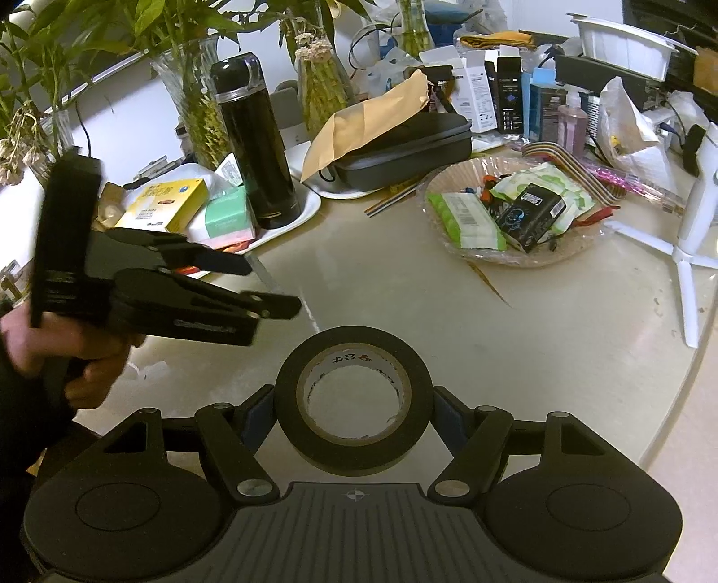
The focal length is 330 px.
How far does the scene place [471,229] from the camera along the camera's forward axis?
0.32m

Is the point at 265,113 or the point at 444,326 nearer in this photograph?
the point at 444,326

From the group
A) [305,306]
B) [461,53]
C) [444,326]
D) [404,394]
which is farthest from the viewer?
[461,53]

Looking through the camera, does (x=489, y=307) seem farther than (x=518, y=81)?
No

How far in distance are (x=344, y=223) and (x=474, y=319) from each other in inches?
8.71

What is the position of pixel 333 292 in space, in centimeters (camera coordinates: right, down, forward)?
(-2.3, -1.9, 34.7)

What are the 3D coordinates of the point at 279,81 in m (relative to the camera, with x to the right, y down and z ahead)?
(-0.219, -0.665, 0.787)

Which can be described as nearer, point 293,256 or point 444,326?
point 444,326

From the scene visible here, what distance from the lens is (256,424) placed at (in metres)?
0.11

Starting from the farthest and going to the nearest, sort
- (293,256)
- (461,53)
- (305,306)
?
(461,53) → (293,256) → (305,306)

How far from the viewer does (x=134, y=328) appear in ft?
0.47

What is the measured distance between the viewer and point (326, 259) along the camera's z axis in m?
0.39

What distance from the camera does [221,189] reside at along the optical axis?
421 mm

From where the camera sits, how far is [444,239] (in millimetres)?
338

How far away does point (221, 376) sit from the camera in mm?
298

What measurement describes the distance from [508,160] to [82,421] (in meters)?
0.66

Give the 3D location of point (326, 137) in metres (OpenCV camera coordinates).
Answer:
(-0.039, -0.232, 0.404)

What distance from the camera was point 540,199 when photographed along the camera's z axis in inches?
11.84

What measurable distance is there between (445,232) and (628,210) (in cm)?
29.9

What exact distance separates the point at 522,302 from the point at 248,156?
1.161 feet

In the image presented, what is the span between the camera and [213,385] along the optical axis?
292 millimetres

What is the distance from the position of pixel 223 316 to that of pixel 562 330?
0.27m

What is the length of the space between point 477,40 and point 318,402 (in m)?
0.82
